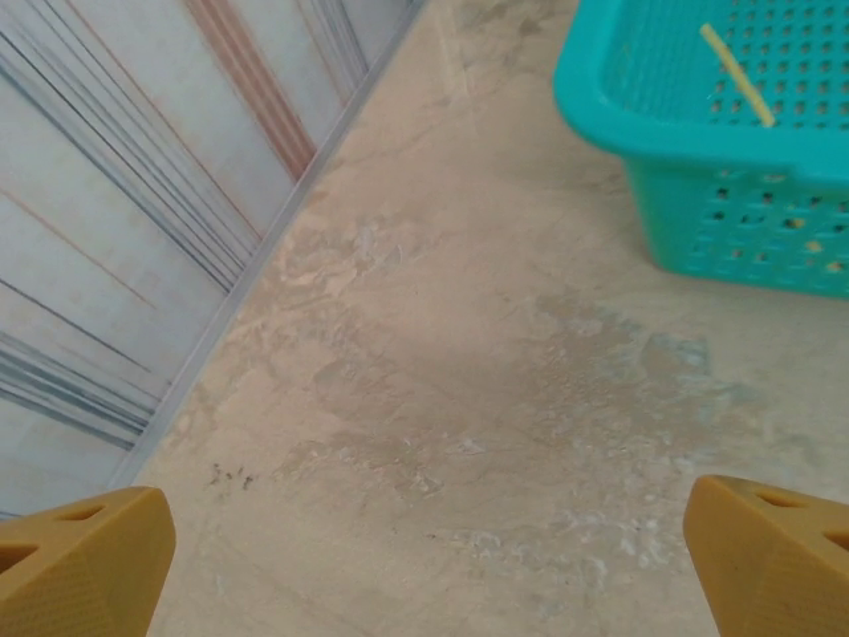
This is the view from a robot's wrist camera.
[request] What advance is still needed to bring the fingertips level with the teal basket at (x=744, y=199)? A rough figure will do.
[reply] about 3in
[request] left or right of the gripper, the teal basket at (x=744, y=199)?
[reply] right
